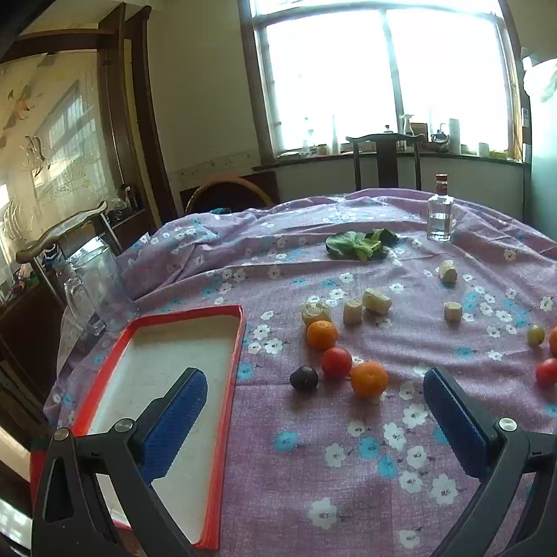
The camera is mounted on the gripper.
| the red tomato near (336,360) aperture needed | 3.2 centimeters |
| the red-rimmed white tray/the orange near (369,375) farther from lens | The red-rimmed white tray |
| the red tomato near (336,360) range from camera | 26.1 centimeters |
